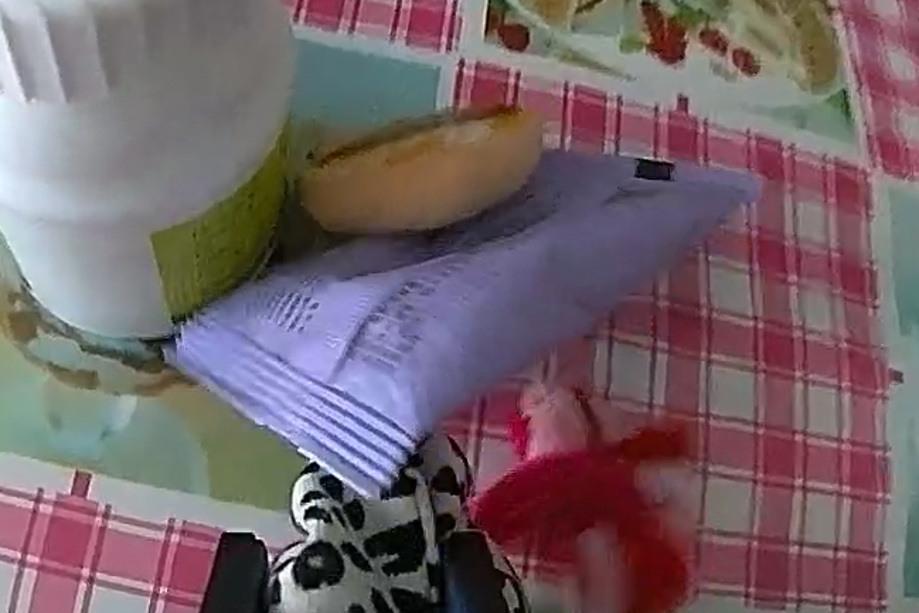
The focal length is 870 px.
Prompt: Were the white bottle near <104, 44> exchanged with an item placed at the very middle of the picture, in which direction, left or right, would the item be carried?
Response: Left.

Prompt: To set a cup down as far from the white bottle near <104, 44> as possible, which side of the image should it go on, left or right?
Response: Right.

